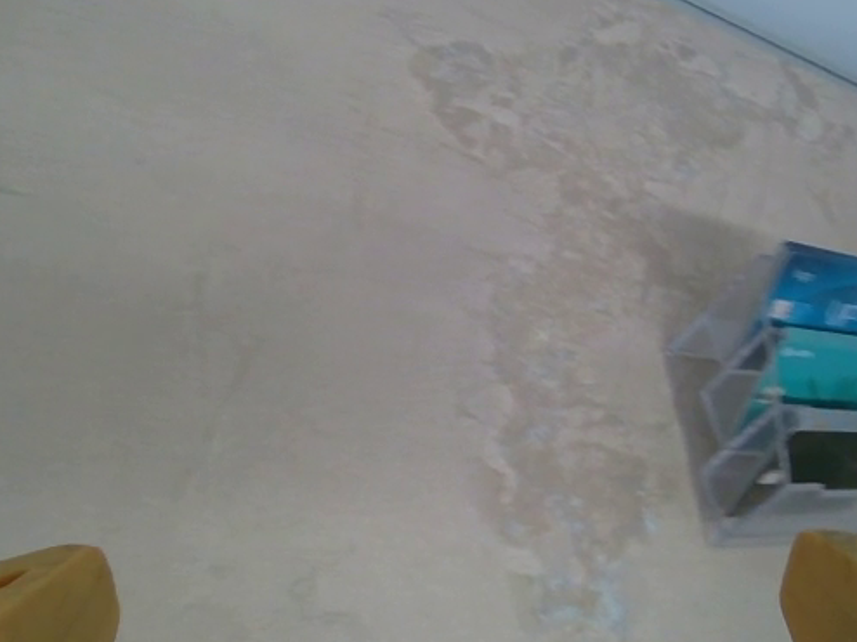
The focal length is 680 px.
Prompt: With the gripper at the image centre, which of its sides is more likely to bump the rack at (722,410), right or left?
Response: right

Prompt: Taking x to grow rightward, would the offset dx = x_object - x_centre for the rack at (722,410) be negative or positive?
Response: positive

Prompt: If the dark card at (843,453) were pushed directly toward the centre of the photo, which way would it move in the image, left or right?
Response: left

